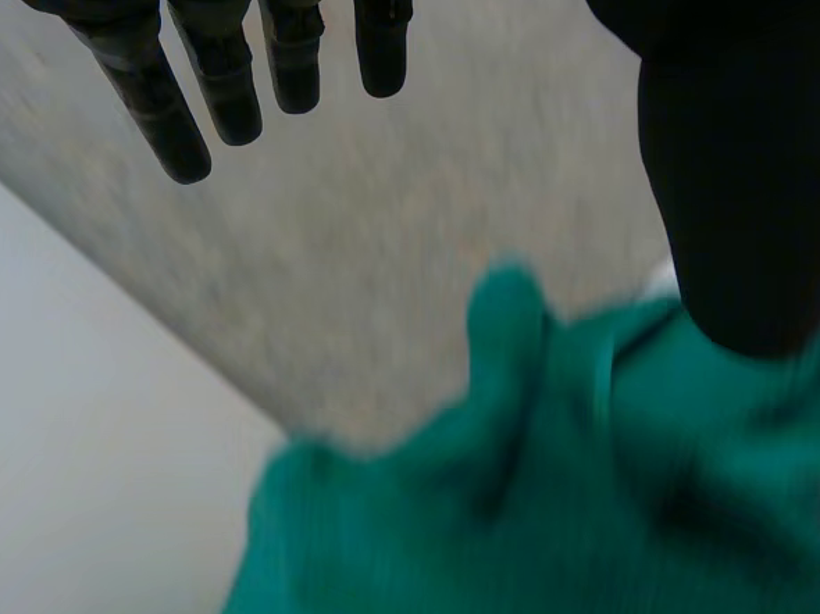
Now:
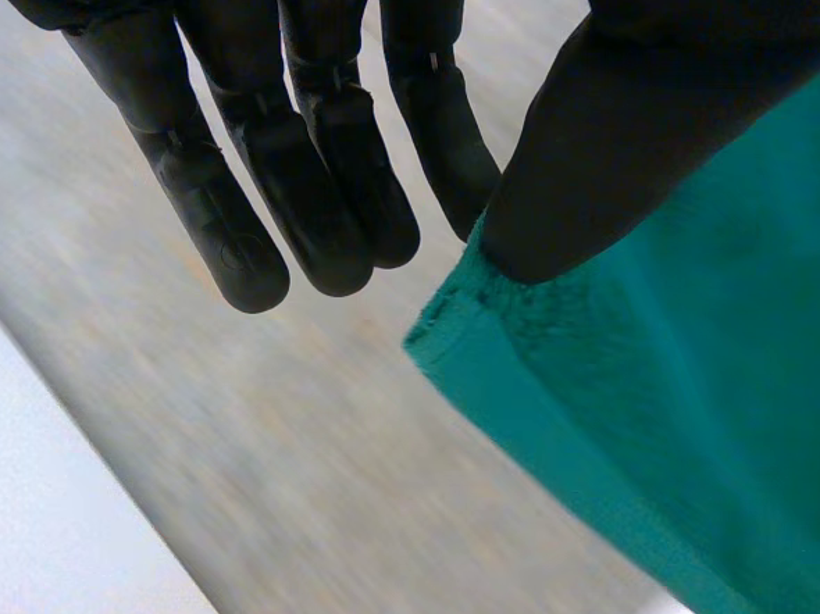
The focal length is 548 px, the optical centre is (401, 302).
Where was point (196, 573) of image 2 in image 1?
[129, 299]
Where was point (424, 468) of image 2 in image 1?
[381, 165]
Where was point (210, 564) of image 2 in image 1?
[145, 289]
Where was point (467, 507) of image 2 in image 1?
[429, 202]
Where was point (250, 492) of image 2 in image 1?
[183, 205]
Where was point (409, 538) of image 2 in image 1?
[369, 239]
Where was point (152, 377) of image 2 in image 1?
[32, 74]
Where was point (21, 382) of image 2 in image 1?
out of view
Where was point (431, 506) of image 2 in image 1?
[391, 204]
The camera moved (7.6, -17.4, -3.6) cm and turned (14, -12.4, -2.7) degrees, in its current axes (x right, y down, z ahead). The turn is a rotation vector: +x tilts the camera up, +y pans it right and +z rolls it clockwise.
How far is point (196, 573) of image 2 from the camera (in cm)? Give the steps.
Same point in image 1: (129, 299)
Lens distortion: small
Corrected for the turn = (129, 299) rotated by (-14, 12.4, 2.7) degrees = (257, 421)
Disparity in y = 421 - 573 = -152 px
Pixels from centre = 421 - 302 = 119 px
Depth = (focal length * move down - pixels from centre * move ahead) / disparity = (548 * (-17.4) - 119 * (-3.6)) / (-152) = (-9535.2 - (-428.4)) / (-152) = -9106.8 / (-152) = 59.9 cm
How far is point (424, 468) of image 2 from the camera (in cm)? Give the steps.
Same point in image 1: (381, 165)
Lens distortion: small
Corrected for the turn = (381, 165) rotated by (-14, 12.4, 2.7) degrees = (503, 303)
Disparity in y = 303 - 468 = -165 px
Pixels from centre = 303 - 302 = 1 px
Depth = (focal length * move down - pixels from centre * move ahead) / disparity = (548 * (-17.4) - 1 * (-3.6)) / (-165) = (-9535.2 - (-3.6)) / (-165) = -9531.6 / (-165) = 57.8 cm
